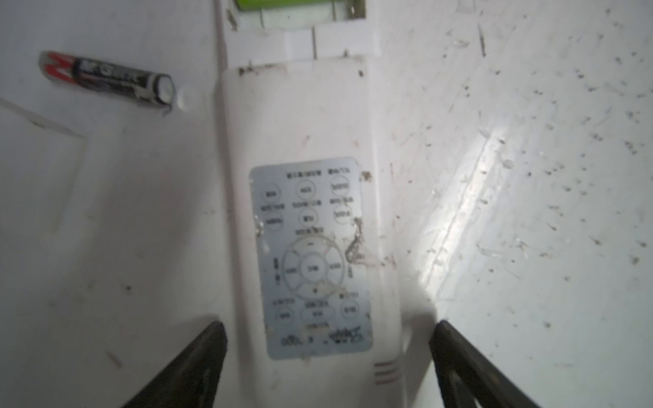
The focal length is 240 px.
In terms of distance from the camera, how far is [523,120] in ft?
0.29

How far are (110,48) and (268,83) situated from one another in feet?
0.22

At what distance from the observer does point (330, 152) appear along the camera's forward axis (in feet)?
0.25

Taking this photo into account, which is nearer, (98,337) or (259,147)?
(259,147)

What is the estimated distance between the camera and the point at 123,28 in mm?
88

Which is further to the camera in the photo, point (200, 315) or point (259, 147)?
point (200, 315)

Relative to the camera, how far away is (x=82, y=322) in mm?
99

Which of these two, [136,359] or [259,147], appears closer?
[259,147]

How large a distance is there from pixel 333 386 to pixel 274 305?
3.3 cm

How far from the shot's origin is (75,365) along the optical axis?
0.10 meters

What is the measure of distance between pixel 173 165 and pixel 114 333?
70 millimetres

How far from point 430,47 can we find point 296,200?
7.3 centimetres

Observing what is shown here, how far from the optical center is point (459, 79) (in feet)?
0.29

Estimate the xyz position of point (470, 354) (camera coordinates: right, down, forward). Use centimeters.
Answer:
(4.5, 4.3, 7.5)

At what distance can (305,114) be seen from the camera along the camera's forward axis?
0.08 metres

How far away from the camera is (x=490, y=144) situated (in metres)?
0.09

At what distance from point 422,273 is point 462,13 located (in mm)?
93

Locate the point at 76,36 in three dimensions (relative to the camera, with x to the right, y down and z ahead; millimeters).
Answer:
(-95, -59, 89)

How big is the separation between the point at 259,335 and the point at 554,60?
0.14 m

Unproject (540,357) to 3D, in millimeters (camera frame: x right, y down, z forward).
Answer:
(87, 58, 98)

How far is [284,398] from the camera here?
0.08 meters
